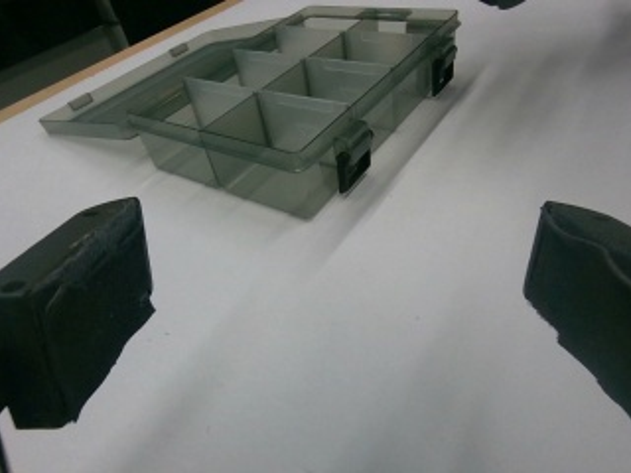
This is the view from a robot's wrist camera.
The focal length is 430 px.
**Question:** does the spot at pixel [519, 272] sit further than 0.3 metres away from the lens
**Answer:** No

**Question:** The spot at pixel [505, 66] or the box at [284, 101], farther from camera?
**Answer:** The spot at pixel [505, 66]

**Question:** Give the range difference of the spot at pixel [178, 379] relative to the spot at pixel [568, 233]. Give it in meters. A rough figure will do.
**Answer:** ~0.08 metres

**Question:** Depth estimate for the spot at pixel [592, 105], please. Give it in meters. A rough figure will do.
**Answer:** ~0.27 metres

